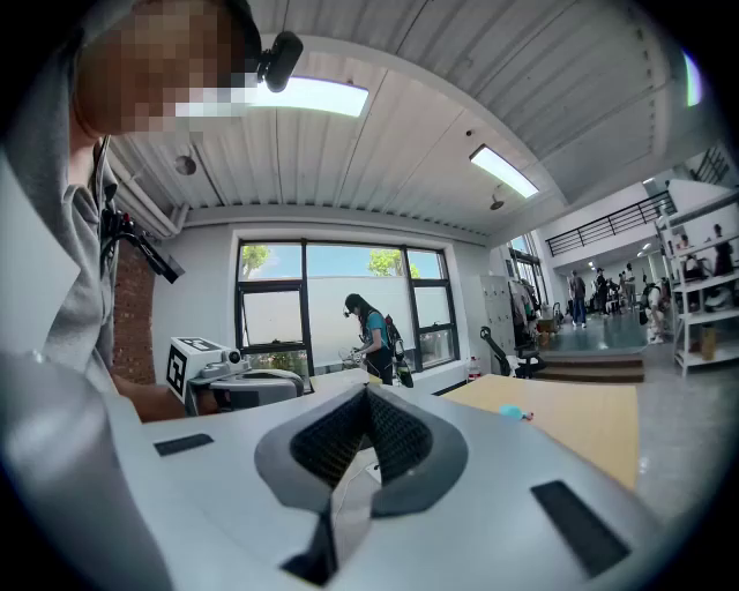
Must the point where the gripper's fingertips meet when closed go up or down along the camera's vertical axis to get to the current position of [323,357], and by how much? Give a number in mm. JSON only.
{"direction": "down", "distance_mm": 742}

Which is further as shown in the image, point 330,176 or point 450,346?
point 450,346

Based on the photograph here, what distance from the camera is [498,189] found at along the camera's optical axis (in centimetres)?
191.1

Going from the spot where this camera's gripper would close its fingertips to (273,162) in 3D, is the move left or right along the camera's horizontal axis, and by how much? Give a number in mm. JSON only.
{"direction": "left", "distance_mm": 932}

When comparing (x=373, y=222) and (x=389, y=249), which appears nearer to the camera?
(x=373, y=222)

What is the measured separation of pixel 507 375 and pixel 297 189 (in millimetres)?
3522

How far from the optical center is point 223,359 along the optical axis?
7.62 inches

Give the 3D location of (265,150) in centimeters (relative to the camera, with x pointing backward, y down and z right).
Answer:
(-118.5, -138.9, -95.4)

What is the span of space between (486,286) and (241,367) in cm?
318.1

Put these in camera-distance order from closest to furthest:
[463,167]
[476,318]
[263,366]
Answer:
[463,167] < [263,366] < [476,318]

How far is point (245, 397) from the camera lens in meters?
0.140

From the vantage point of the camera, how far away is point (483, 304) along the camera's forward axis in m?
2.499

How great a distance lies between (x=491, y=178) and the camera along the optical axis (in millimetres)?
1719

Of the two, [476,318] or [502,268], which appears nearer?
[476,318]

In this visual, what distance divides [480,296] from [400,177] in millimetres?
2139

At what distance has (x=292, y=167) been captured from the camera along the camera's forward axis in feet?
4.860

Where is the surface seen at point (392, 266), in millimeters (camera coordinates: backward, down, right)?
(-2925, -576, 414)

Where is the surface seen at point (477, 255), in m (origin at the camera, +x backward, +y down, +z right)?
(-3.265, -0.931, 2.311)

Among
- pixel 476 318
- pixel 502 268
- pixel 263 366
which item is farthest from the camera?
pixel 502 268

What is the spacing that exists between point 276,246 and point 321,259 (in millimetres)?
695

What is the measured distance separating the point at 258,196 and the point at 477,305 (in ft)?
11.631

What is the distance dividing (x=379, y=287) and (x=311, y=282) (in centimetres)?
105.6

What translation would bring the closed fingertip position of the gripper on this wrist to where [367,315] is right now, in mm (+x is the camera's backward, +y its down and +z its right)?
(-1718, 115, 7)

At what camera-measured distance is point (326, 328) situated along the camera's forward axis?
2387mm

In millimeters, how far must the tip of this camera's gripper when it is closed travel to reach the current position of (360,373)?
1881

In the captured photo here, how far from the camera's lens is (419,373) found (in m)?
2.621

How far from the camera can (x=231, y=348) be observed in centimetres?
176.0
